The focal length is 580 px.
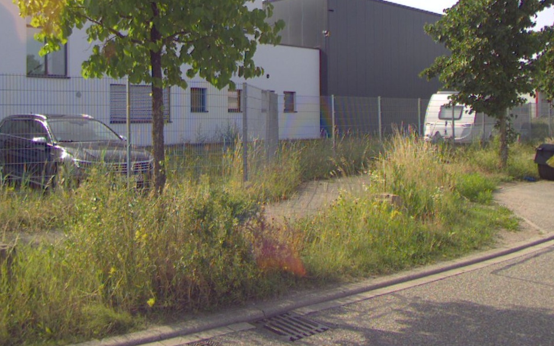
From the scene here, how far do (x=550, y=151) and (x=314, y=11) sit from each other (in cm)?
2063

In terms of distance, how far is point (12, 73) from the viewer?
2002cm

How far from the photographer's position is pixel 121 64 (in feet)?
16.2

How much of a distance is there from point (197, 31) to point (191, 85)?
4053 millimetres

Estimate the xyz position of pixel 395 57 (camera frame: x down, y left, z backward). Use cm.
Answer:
(-741, -769, -4001)

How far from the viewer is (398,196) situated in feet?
25.3

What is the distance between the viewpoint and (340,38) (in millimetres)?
35013

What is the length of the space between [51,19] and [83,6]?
0.47 metres

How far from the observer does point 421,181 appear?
1092 cm

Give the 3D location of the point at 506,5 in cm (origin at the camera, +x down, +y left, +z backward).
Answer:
(-414, -574, -1579)

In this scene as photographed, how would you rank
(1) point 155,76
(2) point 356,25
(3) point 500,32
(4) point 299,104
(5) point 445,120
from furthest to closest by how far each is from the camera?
(2) point 356,25, (4) point 299,104, (5) point 445,120, (3) point 500,32, (1) point 155,76

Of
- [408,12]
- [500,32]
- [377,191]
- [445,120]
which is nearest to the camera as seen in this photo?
[377,191]

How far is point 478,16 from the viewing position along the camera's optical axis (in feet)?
50.5

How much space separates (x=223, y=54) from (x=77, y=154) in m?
4.36

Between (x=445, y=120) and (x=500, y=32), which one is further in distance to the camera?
(x=445, y=120)

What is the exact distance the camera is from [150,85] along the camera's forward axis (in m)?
5.40

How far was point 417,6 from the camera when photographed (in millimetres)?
42070

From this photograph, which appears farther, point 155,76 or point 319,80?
point 319,80

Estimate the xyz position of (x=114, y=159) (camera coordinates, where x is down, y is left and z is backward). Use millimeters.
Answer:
(-185, 2557, -8984)

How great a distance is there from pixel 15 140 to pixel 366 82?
31461 mm

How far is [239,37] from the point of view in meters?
5.26

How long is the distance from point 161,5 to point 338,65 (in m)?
30.6

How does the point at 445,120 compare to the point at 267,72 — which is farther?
the point at 267,72
